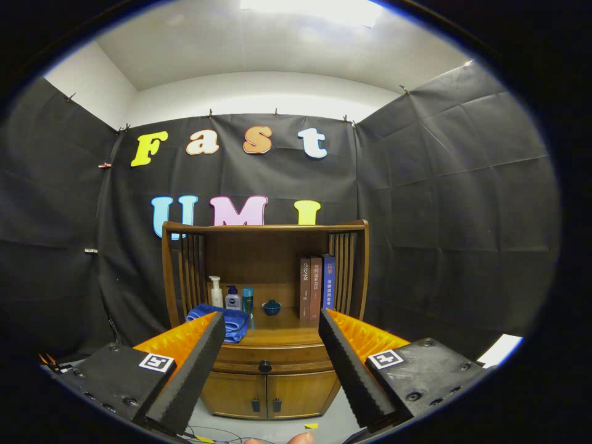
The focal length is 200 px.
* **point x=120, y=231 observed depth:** 96 centimeters
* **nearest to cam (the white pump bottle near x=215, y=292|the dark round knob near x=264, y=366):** the dark round knob
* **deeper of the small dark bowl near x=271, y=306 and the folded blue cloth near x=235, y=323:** the small dark bowl
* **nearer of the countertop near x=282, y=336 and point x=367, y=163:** the countertop near x=282, y=336
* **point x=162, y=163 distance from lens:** 112 centimeters
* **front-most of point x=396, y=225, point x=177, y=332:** point x=177, y=332
